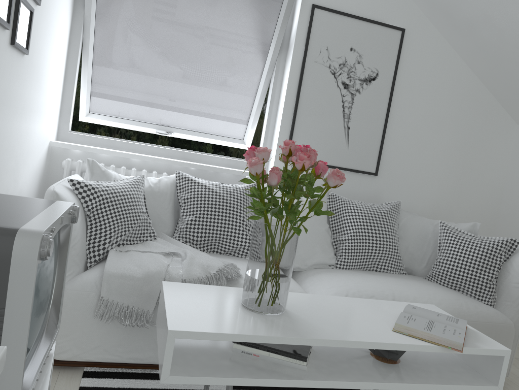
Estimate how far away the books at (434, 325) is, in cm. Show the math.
Edge pixels: (398, 316), (465, 336)
True size ≈ 26.0 cm
Apparent size = √((465 − 398)² + (336 − 316)²) = 70 px
Focal length ≈ 450 px
Distance from the camera = focal length × true size / apparent size = 450 × 26.0 / 70 = 167.1 cm
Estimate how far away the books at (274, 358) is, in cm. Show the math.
Edge pixels: (232, 347), (307, 368)
True size ≈ 27.3 cm
Apparent size = √((307 − 232)² + (368 − 347)²) = 78 px
Distance from the camera = focal length × true size / apparent size = 450 × 27.3 / 78 = 157.5 cm
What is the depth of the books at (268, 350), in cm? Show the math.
Edge pixels: (233, 347), (310, 353)
True size ≈ 27.2 cm
Apparent size = √((310 − 233)² + (353 − 347)²) = 77 px
Distance from the camera = focal length × true size / apparent size = 450 × 27.2 / 77 = 159.0 cm
